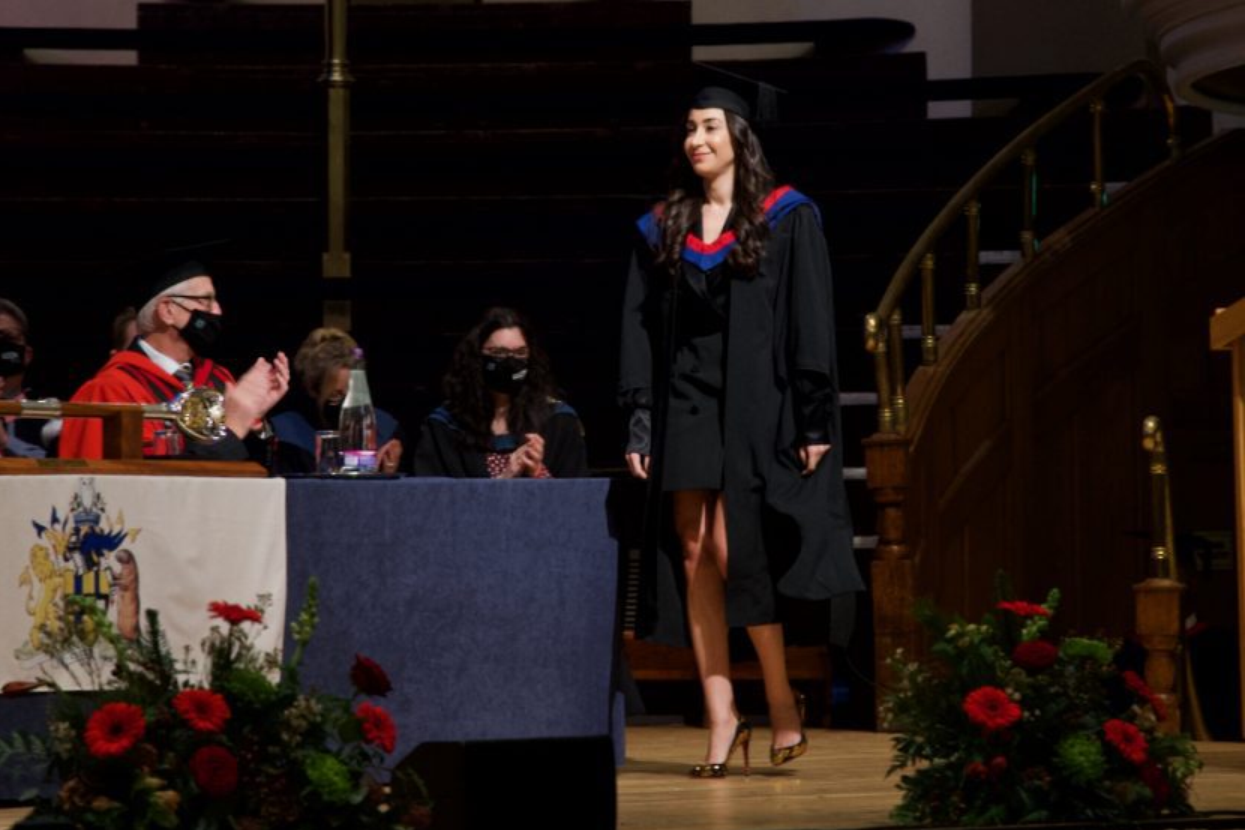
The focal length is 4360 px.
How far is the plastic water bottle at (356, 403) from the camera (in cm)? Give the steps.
Edges: (356, 348), (359, 474)
Physical size ≈ 27.9 cm
Apparent size = sqrt((359 - 356)^2 + (474 - 348)^2) = 126 px
Distance from the camera = focal length * physical size / apparent size = 4360 * 27.9 / 126 = 965.4 cm
